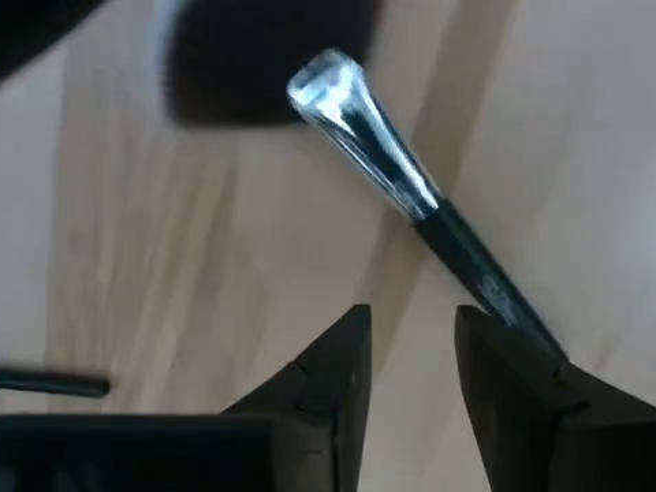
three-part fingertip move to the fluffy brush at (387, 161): left: 1 cm, up: 4 cm, forward: 2 cm
